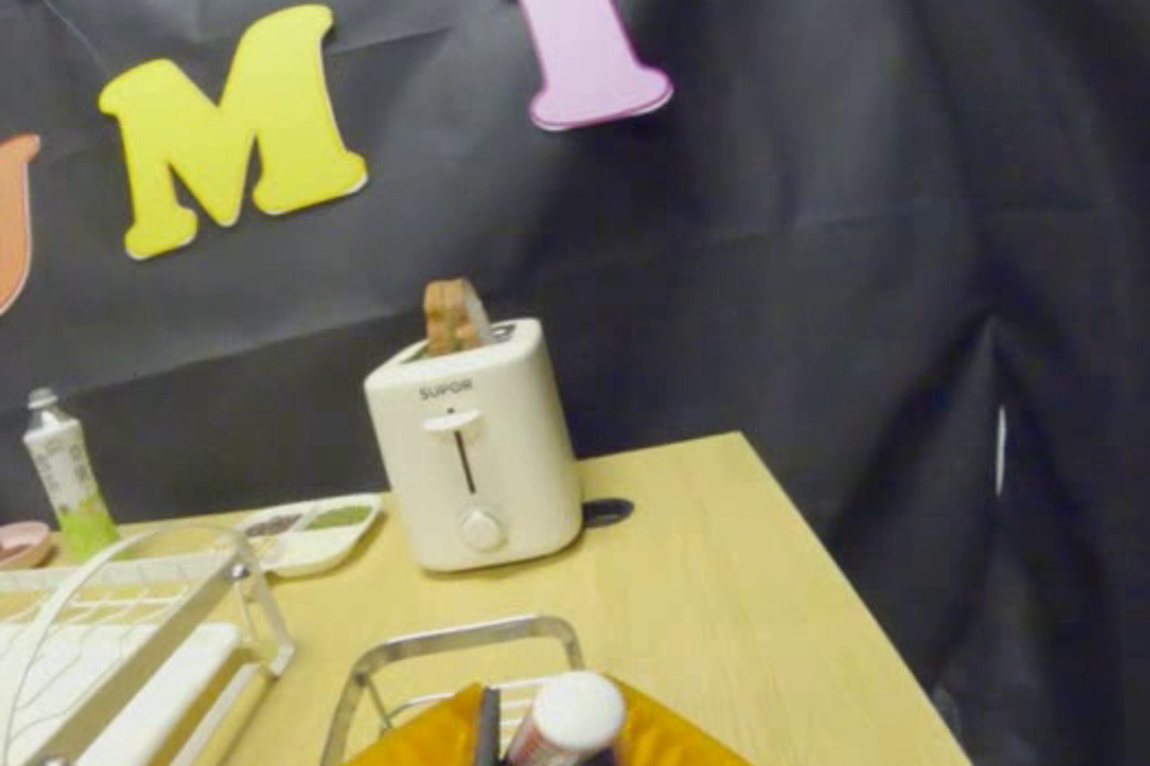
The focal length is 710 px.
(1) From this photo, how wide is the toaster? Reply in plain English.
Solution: 12.2 cm
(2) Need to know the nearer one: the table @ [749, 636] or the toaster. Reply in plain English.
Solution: Pretty sure it's the table.
